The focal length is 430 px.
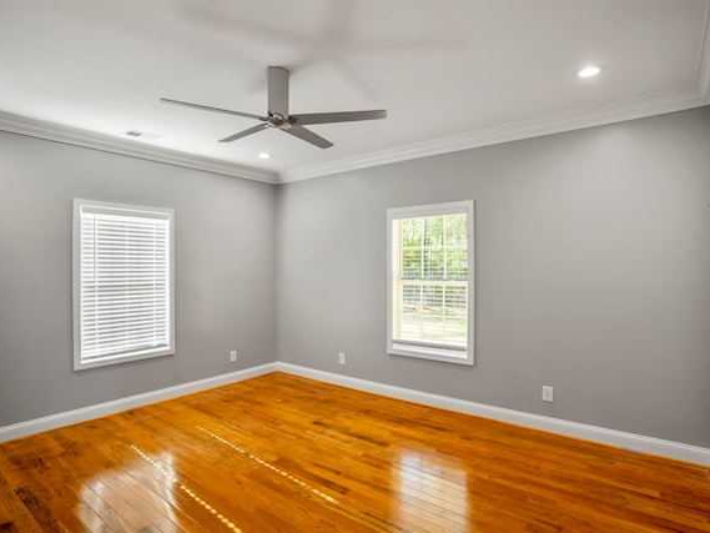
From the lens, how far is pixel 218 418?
4.08m

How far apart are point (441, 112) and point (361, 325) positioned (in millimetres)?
2538

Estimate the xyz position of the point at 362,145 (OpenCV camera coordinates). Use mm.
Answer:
(78, -1272, 4501)

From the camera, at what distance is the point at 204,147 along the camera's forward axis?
4.56 metres

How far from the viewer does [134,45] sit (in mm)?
2504

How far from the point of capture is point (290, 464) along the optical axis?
313cm

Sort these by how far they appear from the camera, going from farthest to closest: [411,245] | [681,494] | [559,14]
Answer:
[411,245]
[681,494]
[559,14]

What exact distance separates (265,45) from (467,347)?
3.13 m

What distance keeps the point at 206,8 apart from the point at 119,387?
3.67 m

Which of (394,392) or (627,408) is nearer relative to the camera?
(627,408)

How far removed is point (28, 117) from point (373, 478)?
404 centimetres

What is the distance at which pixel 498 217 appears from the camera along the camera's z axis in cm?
403

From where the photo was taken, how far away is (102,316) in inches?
164

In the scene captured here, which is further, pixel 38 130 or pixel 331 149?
pixel 331 149

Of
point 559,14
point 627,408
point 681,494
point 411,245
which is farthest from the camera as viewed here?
point 411,245

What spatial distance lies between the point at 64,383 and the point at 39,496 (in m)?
1.43

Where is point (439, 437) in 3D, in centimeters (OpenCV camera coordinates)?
(72, 144, 362)

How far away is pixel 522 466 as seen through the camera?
3.09m

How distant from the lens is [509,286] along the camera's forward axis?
13.0 feet

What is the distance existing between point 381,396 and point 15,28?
4233mm

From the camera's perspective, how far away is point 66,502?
104 inches

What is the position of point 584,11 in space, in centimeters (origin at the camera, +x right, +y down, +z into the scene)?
(118, -131, 221)

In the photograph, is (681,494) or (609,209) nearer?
(681,494)
